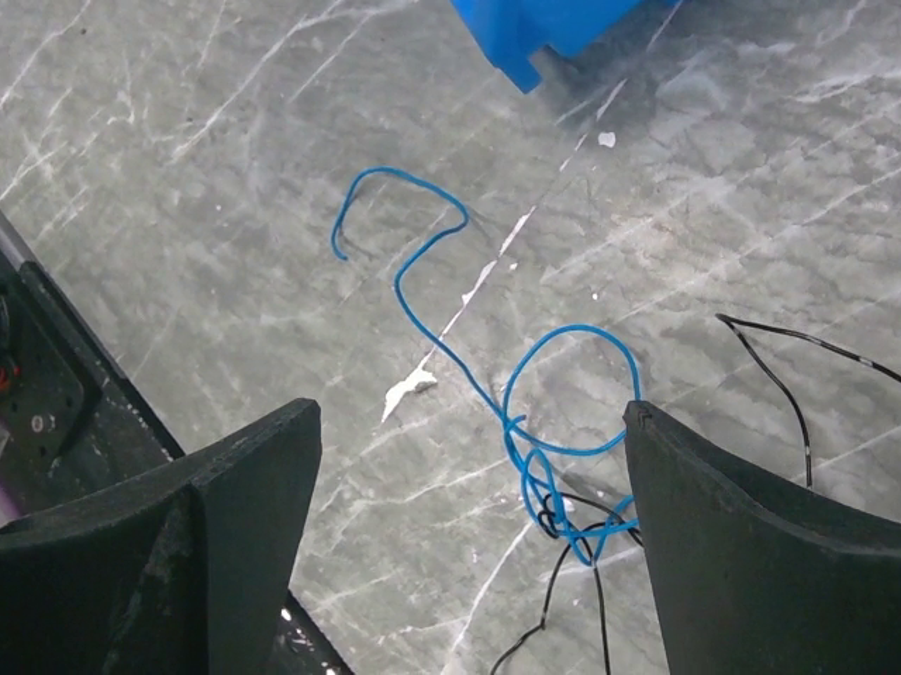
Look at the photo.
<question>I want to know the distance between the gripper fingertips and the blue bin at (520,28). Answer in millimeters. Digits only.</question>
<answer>127</answer>
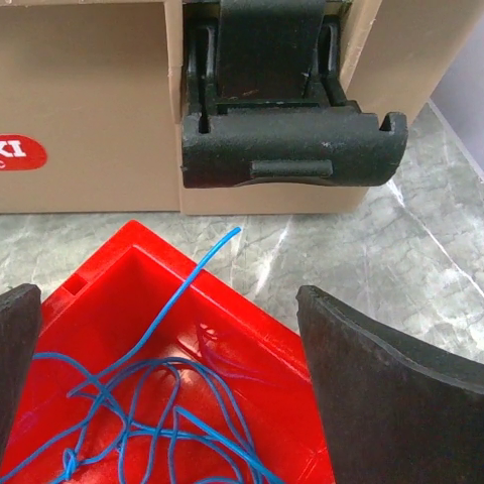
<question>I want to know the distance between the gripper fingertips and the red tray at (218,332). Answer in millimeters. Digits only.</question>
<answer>31</answer>
